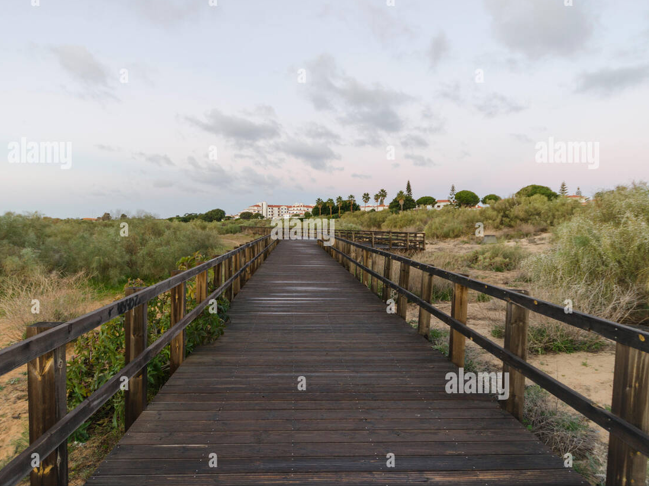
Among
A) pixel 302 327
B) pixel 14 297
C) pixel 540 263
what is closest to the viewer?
pixel 302 327

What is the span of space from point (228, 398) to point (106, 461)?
1212 mm

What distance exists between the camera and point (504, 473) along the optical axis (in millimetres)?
2591

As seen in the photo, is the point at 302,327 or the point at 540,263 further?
the point at 540,263

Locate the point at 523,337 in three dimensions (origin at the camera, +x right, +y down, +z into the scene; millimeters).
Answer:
(1687, 809, 3363)

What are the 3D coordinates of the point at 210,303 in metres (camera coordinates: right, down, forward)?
(-1.59, 0.85, 5.25)

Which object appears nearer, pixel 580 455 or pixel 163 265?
pixel 580 455

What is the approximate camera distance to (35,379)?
6.26 feet

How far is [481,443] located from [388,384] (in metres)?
1.20

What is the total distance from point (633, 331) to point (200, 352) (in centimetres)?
422

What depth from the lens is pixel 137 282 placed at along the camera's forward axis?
5.71 m

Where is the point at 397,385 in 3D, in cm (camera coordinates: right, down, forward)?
(74, 148, 399)

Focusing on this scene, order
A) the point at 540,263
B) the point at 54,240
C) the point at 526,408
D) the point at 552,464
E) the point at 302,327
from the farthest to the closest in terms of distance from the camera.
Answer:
the point at 54,240 → the point at 540,263 → the point at 302,327 → the point at 526,408 → the point at 552,464

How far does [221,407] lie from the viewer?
11.1ft

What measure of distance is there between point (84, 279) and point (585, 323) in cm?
1364

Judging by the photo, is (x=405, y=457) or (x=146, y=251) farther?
(x=146, y=251)

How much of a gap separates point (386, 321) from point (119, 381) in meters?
4.63

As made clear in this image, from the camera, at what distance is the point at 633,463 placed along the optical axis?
2.23 metres

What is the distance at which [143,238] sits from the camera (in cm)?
1811

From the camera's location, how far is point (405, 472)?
256 cm

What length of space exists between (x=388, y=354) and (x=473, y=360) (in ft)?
6.58

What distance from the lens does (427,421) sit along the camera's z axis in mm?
3270

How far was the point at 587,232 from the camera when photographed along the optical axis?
969 centimetres
